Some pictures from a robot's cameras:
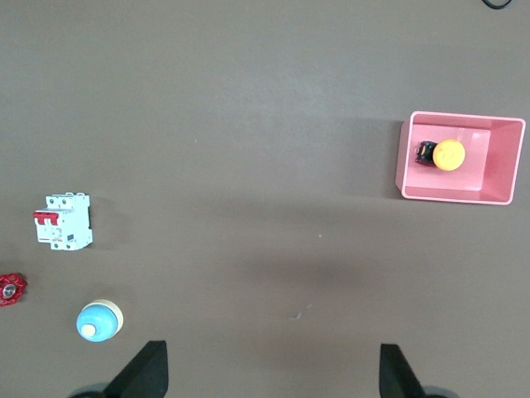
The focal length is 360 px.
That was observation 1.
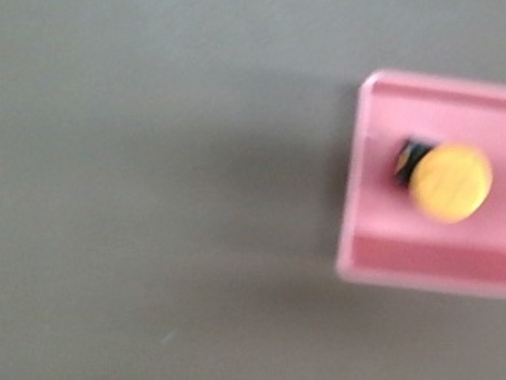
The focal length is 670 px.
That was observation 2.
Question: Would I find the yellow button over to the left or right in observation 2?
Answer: Right.

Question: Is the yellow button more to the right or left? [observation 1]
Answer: Right.

